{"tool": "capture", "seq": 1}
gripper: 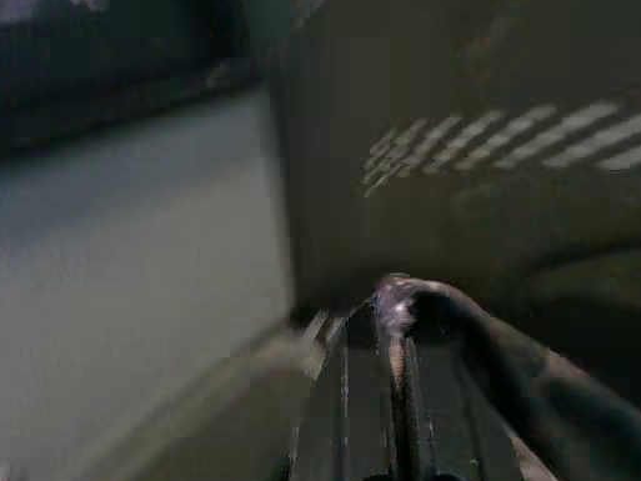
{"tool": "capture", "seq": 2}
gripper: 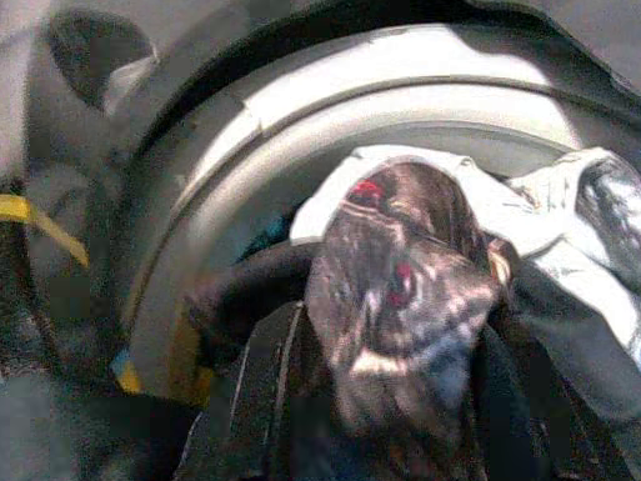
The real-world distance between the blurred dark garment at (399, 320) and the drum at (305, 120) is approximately 27.9 centimeters.
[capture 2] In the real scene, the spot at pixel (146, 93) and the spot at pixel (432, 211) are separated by 21.9 centimeters, point to point.
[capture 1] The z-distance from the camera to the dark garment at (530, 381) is 9.2 centimeters.
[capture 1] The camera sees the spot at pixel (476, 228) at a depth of 25.5 centimeters.
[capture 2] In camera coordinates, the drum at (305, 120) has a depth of 35.1 centimeters.
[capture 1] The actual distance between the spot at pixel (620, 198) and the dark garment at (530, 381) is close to 14.4 centimeters.
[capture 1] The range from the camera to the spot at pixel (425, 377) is 8.1 centimeters.
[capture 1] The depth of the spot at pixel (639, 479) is 8.2 centimeters.
